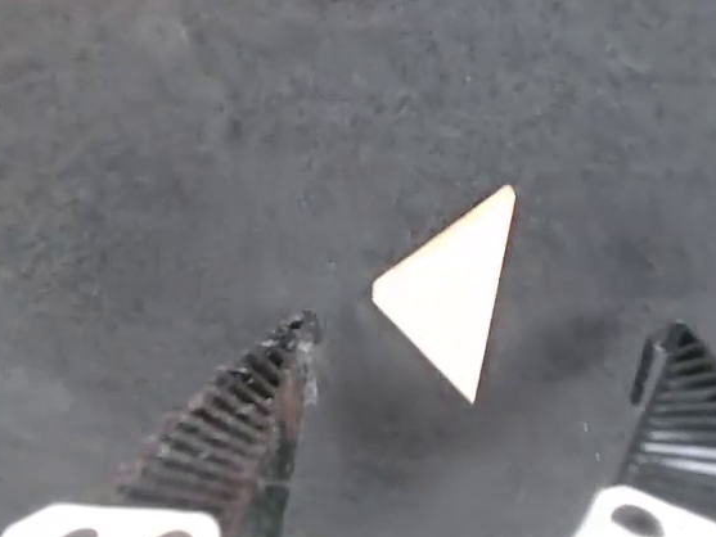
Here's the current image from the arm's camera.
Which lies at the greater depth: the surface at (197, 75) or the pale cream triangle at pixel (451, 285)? the pale cream triangle at pixel (451, 285)
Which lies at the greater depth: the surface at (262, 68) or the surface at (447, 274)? the surface at (447, 274)
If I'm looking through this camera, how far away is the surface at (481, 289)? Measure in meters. about 0.137 metres
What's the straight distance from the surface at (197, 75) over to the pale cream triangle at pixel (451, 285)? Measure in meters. about 0.072 metres
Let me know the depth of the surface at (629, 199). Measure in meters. about 0.124 metres
